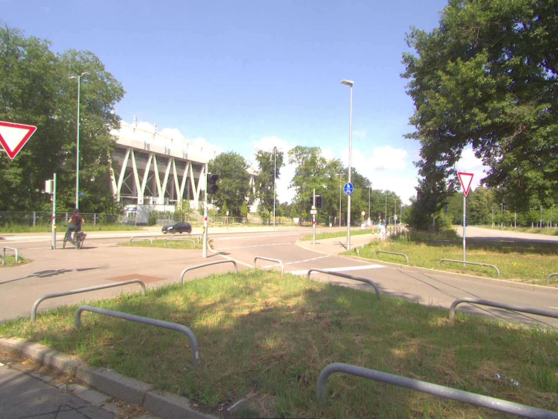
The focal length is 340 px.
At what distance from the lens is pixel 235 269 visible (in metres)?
10.0

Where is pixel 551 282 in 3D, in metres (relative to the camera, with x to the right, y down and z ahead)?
(6.78, 1.75, 8.53)

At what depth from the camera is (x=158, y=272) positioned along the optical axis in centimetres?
926

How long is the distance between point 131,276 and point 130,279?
0.58 m

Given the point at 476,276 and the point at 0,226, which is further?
the point at 0,226

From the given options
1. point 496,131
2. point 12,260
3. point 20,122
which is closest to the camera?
point 20,122

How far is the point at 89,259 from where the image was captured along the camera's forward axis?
453 inches

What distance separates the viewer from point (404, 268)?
1168 cm

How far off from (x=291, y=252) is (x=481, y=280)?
9113 mm

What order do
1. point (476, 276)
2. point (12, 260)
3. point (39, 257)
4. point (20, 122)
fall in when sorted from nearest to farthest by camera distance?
1. point (20, 122)
2. point (476, 276)
3. point (12, 260)
4. point (39, 257)

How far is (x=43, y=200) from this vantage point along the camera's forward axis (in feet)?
146

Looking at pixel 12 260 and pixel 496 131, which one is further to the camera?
pixel 496 131

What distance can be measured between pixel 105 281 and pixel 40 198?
4607cm

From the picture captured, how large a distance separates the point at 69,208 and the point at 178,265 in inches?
1571

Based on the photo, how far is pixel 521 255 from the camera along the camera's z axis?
620 inches

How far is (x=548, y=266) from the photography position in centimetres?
1161

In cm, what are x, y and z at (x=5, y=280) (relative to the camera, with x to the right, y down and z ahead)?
(-623, 156, 771)

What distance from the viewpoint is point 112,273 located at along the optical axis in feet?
29.4

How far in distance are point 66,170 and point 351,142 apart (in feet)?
134

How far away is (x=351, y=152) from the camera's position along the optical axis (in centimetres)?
1827

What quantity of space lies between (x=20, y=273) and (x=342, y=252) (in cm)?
1306

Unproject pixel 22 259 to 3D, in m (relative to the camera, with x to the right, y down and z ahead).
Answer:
(-8.26, 1.57, 10.94)

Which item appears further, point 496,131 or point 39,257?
point 496,131
